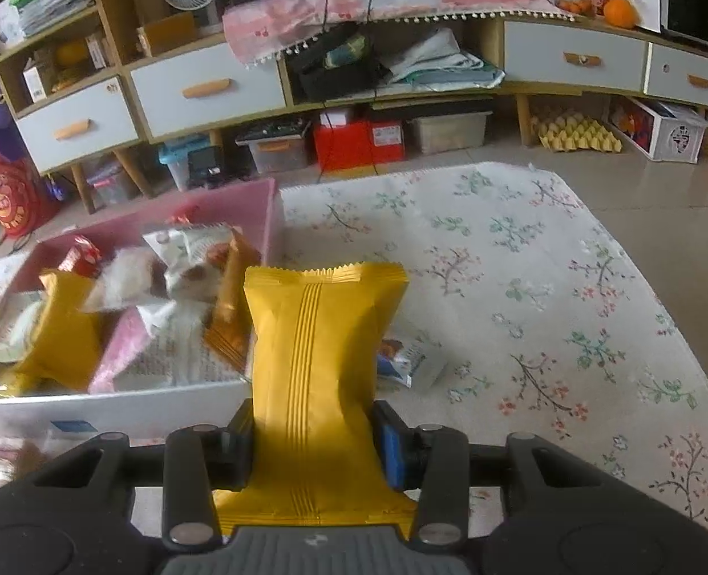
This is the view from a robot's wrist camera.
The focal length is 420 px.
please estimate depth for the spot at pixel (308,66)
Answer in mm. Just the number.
894

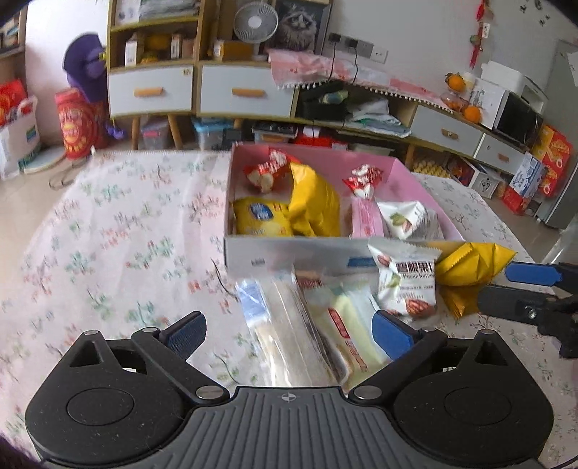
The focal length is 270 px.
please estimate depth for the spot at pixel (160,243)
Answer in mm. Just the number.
252

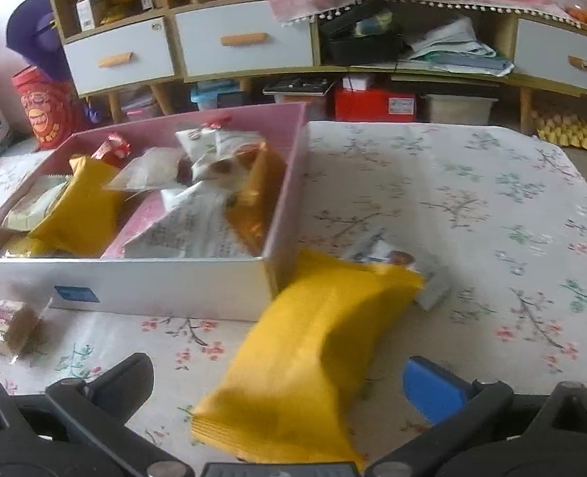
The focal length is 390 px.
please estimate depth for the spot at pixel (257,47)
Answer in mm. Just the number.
946

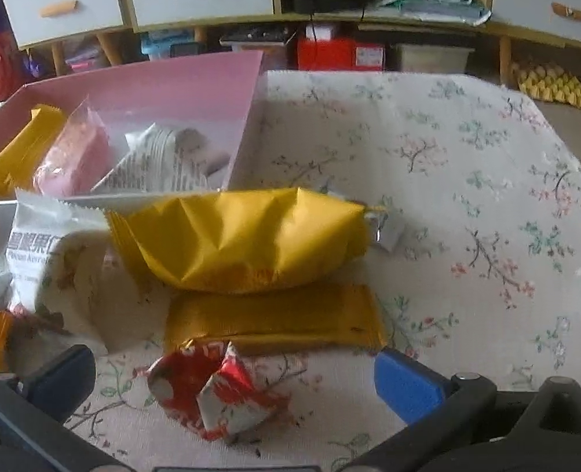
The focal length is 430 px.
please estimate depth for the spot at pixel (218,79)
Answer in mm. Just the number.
360

